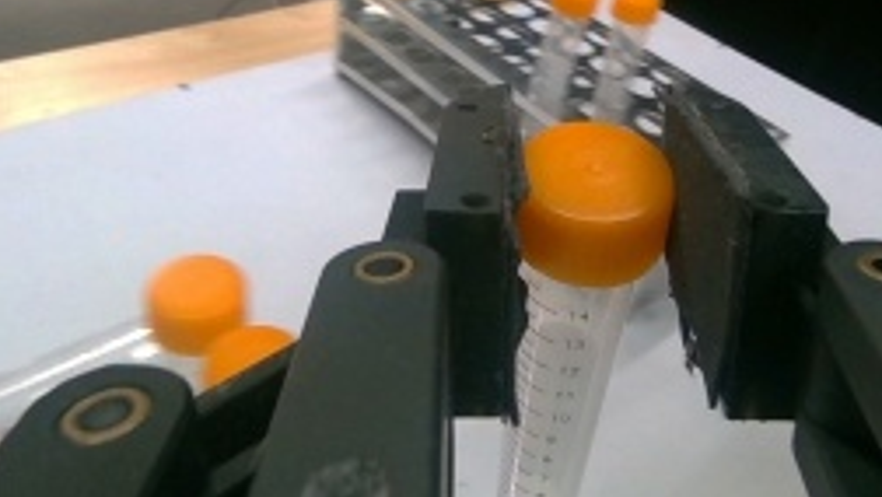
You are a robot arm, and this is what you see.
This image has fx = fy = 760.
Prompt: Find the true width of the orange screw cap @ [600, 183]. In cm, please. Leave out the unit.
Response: 1.8

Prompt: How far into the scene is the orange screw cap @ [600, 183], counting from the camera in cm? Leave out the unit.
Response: 9.7

